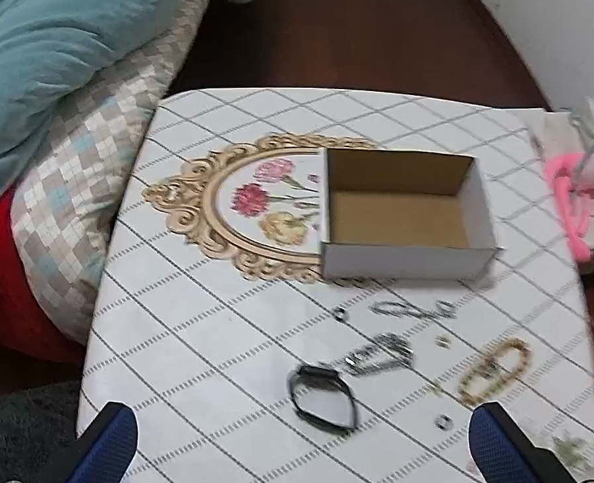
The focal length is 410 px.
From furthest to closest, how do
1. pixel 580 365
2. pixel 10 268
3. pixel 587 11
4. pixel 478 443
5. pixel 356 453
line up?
pixel 587 11 → pixel 10 268 → pixel 580 365 → pixel 356 453 → pixel 478 443

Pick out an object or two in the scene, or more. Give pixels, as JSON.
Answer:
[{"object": "black band", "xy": [324, 396]}]

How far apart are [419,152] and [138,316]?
347 mm

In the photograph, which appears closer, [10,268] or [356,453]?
[356,453]

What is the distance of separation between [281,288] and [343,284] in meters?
0.06

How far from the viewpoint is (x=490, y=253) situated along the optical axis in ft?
1.19

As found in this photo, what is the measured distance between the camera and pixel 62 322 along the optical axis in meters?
0.47

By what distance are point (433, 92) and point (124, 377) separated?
1.27 metres

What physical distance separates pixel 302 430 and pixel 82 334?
34.3cm

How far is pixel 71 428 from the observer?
1.080 feet

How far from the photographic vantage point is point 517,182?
48.8 centimetres

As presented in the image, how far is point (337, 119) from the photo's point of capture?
21.17 inches

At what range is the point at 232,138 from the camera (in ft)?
1.71

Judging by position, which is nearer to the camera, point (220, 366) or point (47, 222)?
point (220, 366)

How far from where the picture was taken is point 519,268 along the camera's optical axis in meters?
0.42

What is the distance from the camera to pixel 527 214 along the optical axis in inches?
18.12

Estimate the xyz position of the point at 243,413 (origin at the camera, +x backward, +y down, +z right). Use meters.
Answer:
(-0.347, 0.157, -0.050)

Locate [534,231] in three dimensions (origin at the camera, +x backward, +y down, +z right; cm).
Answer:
(-44.8, -2.0, 29.8)
